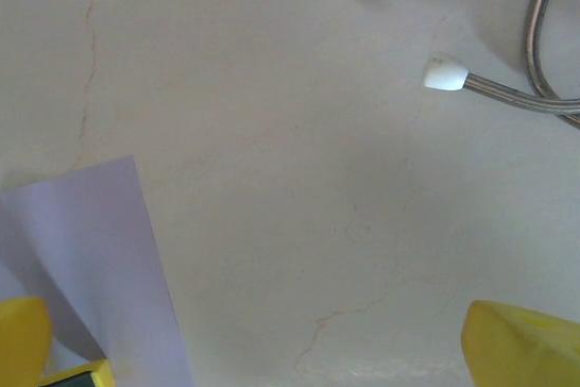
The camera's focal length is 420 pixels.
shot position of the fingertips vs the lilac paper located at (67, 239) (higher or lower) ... Lower.
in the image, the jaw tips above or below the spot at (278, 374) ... Above.
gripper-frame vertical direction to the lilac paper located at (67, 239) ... Down.
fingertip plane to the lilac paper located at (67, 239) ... 0.142 metres.
